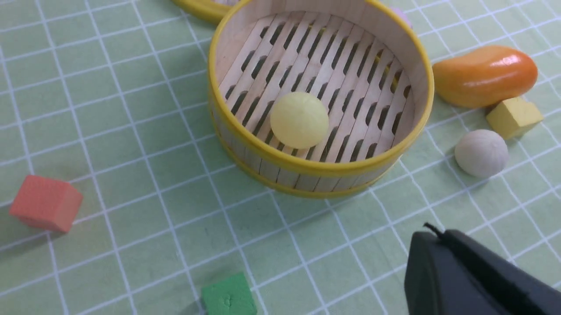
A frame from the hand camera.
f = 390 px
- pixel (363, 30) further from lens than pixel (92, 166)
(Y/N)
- Y
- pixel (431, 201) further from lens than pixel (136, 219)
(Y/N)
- Y
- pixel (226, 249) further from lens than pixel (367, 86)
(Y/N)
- N
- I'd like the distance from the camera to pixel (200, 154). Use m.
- I'd say 0.400 m.
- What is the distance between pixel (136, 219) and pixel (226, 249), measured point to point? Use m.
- They're about 0.085 m apart.
